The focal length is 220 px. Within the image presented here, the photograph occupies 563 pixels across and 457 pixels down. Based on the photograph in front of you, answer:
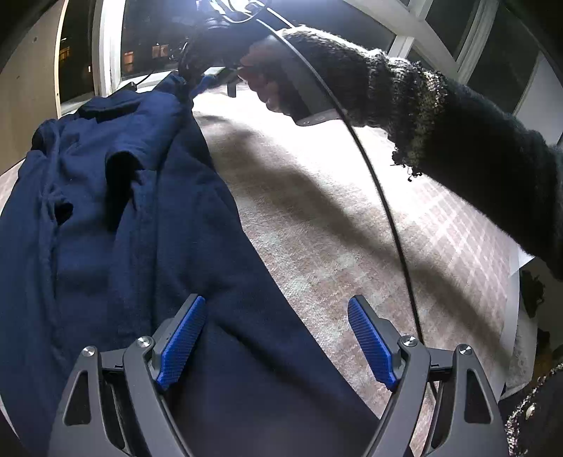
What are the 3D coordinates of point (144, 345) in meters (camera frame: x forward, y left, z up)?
(0.063, 0.052, -0.042)

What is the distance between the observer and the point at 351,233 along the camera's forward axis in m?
0.296

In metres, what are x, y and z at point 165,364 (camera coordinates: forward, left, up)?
(0.060, 0.041, -0.046)

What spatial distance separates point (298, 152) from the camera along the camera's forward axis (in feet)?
1.242

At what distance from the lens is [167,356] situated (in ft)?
0.206

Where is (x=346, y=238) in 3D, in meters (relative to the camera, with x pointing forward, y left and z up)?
(0.287, -0.092, -0.003)

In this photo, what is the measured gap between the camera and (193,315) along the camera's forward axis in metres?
0.093

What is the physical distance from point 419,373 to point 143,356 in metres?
0.095

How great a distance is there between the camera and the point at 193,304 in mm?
98

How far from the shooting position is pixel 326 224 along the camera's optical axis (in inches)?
11.52

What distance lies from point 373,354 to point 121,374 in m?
0.099

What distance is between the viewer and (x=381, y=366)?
64 mm

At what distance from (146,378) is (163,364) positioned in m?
0.012

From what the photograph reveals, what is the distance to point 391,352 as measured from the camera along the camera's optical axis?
6.3 cm

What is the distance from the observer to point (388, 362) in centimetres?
6.1
